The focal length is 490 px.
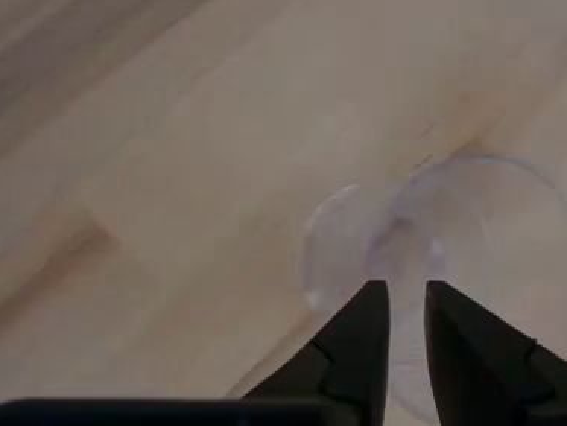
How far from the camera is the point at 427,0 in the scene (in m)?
0.209

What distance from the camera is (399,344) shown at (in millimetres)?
203

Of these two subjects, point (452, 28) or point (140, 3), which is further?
point (452, 28)

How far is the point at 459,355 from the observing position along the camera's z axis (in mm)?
74

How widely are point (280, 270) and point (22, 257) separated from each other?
0.293ft

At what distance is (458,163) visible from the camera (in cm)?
21.2

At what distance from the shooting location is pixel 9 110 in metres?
0.183

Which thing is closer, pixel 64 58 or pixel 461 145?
pixel 64 58

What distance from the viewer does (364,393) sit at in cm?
6.0

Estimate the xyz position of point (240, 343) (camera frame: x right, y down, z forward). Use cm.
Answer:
(-1.6, 5.1, 19.7)

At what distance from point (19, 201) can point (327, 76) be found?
12.0 centimetres

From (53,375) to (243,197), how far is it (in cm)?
9.1

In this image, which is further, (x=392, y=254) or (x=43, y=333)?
(x=392, y=254)

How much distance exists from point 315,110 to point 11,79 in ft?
0.345

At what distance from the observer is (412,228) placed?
0.683 ft

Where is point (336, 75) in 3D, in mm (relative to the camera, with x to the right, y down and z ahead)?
(22, -56, 202)

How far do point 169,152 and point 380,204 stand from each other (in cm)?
8.6

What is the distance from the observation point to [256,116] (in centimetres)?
19.7

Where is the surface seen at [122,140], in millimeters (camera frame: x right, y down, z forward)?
(-57, -26, 189)

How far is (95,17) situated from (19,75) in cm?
3.2

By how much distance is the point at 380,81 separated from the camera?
20.6 centimetres
